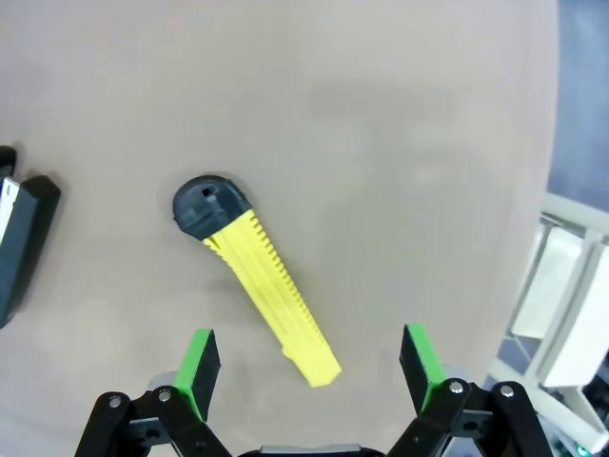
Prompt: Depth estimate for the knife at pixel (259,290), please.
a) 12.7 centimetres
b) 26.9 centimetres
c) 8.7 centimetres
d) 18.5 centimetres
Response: d)

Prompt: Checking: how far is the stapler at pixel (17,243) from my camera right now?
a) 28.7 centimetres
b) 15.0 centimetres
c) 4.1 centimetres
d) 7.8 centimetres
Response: b)

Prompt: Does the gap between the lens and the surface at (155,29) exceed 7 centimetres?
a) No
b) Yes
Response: b)

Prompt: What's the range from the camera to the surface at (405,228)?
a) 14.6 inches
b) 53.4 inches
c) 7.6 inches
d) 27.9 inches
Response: c)

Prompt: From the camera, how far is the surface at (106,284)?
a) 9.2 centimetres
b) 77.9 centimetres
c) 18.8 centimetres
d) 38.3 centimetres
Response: c)

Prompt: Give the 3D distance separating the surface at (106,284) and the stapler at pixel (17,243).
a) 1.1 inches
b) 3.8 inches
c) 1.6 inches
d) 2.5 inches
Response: d)

